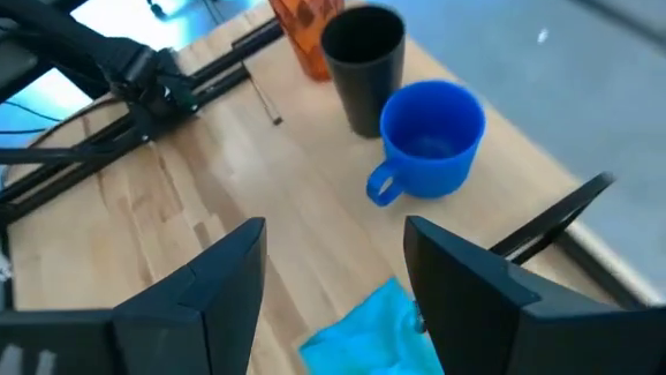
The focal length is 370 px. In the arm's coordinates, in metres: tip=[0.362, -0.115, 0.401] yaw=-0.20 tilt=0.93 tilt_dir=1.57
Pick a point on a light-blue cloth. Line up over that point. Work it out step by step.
Light-blue cloth: pixel (372, 345)
Going straight down, the gripper lands at: (399, 352)
Error right in the image ≈ -0.030 m
Error up in the image ≈ 0.009 m
Image right, in the arm's axes = (cos(yaw), sin(yaw)) = (cos(-0.20), sin(-0.20)) = (0.980, -0.199)
Image up, in the arm's axes = (-sin(yaw), cos(yaw)) = (0.199, 0.980)
Move = error right × image right + error up × image up = -0.030 × (0.980, -0.199) + 0.009 × (0.199, 0.980) = (-0.028, 0.015) m
Target = tip + move = (0.362, -0.115) + (-0.028, 0.015) = (0.334, -0.100) m
Length of the move = √((-0.028)² + 0.015²) = 0.032 m
Lined up already (within 0.02 m)? 0.032 ≥ 0.02, so no
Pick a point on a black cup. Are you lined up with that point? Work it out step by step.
Black cup: pixel (349, 38)
Going straight down, the gripper lands at: (399, 352)
Error right in the image ≈ -0.010 m
Error up in the image ≈ 0.339 m
Image right, in the arm's axes = (cos(yaw), sin(yaw)) = (cos(-0.20), sin(-0.20)) = (0.980, -0.199)
Image up, in the arm's axes = (-sin(yaw), cos(yaw)) = (0.199, 0.980)
Move = error right × image right + error up × image up = -0.010 × (0.980, -0.199) + 0.339 × (0.199, 0.980) = (0.058, 0.334) m
Target = tip + move = (0.362, -0.115) + (0.058, 0.334) = (0.420, 0.219) m
Length of the move = √(0.058² + 0.334²) = 0.339 m
Lined up (within 0.02 m)? 0.339 ≥ 0.02, so no
